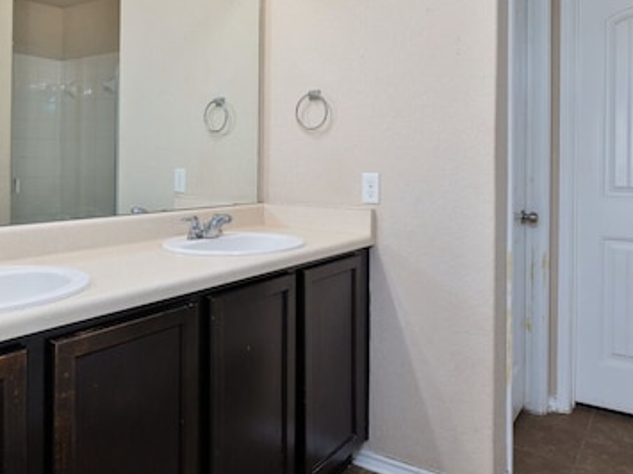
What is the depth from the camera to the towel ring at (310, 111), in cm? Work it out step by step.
Opposite edges: (312, 89), (312, 132)
Actual size parallel to the image plane ~ 17.8 cm
Size in the image = 132 - 89 = 43 px
Focal length ~ 550 px
Distance = focal length * actual size / size in the image = 550 * 17.8 / 43 = 227.7 cm
